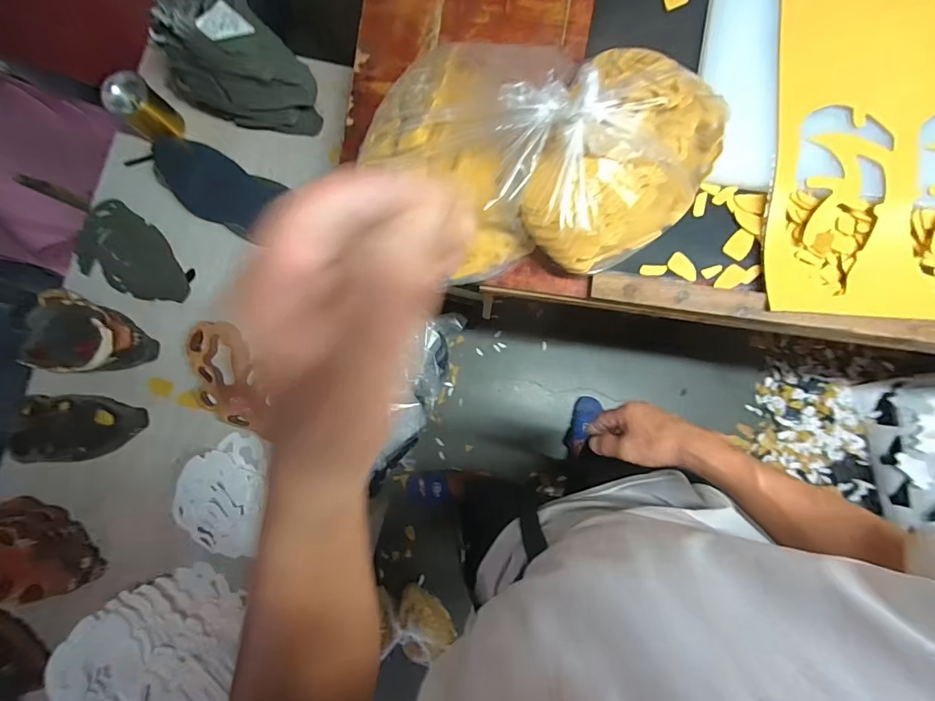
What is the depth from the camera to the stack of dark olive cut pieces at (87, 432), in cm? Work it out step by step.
Opposite edges: (13, 428), (148, 425)
True size across the view ≈ 22.9 cm
Size in pixels = √((148 - 13)² + (428 - 425)²) = 135 px
Focal length ≈ 430 px
Depth = focal length · true size / size in pixels = 430 · 22.9 / 135 = 72.9 cm
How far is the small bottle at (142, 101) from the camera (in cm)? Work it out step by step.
Opposite edges: (114, 73), (181, 138)
True size across the view ≈ 15.3 cm
Size in pixels = √((181 - 114)² + (138 - 73)²) = 93 px
Depth = focal length · true size / size in pixels = 430 · 15.3 / 93 = 70.7 cm
